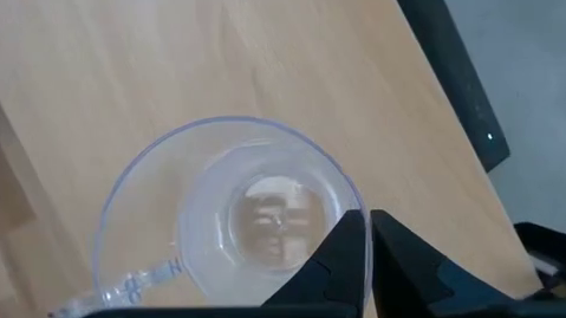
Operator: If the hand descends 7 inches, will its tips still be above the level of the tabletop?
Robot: No
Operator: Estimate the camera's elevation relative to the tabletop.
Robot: 7.4 inches
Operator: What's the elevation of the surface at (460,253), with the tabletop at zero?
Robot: 0.0 inches
